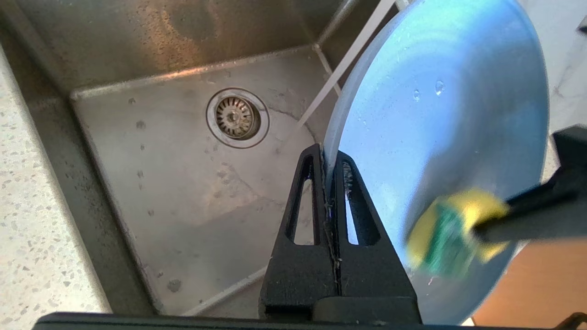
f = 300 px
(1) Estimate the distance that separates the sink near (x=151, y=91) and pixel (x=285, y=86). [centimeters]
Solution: 24.8 centimeters
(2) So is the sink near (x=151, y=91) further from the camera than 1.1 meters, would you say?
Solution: nope
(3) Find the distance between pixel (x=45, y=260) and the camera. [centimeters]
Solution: 22.1 centimeters
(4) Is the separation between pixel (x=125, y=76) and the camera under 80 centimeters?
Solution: yep
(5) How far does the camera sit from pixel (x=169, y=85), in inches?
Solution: 20.1 inches
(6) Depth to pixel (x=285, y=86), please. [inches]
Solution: 23.7 inches
